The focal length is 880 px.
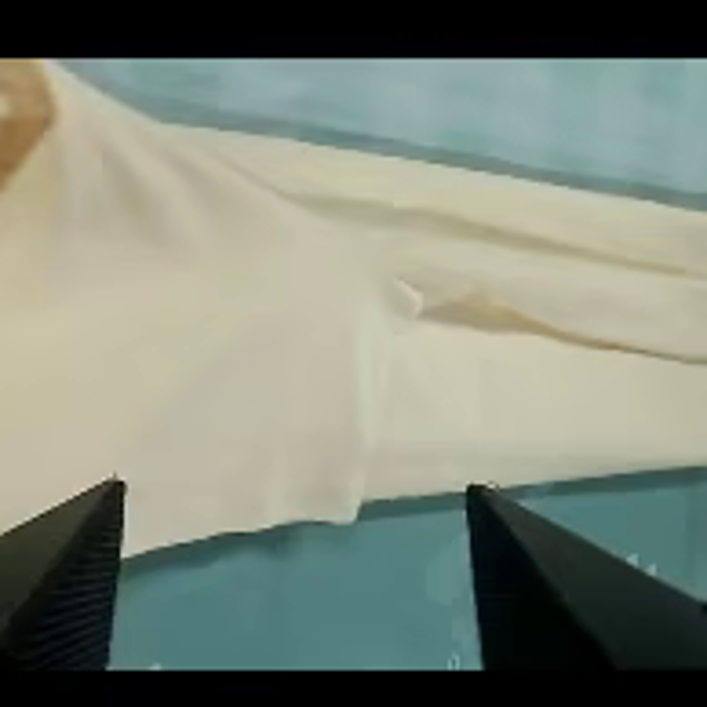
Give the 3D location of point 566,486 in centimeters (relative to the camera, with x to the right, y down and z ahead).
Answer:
(11.5, 7.2, 47.8)

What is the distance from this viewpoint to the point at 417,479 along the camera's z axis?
410mm

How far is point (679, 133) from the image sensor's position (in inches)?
20.77

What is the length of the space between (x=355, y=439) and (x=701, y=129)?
0.310 m

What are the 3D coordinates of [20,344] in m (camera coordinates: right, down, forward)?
(-0.115, -0.003, 0.296)

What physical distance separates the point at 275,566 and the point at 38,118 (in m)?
0.197

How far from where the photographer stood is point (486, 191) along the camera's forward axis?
17.01 inches

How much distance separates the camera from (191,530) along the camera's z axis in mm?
338

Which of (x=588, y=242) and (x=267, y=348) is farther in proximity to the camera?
(x=588, y=242)

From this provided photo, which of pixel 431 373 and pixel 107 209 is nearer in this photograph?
pixel 107 209

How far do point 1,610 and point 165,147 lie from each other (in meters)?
0.272

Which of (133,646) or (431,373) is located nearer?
(133,646)

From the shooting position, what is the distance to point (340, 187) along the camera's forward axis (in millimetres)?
378

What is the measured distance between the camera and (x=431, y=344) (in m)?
0.414

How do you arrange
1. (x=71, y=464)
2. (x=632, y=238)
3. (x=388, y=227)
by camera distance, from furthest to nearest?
(x=632, y=238) → (x=388, y=227) → (x=71, y=464)

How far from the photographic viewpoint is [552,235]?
1.518 ft

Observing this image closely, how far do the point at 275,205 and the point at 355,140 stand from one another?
0.169 feet

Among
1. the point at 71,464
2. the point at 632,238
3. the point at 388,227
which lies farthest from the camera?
the point at 632,238

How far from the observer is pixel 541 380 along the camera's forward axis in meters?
0.461

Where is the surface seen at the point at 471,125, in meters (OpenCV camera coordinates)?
(0.056, -0.109, 0.425)

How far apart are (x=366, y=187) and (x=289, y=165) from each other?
0.041 metres

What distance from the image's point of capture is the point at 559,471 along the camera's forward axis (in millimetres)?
473

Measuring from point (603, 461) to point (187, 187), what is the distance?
0.287 meters
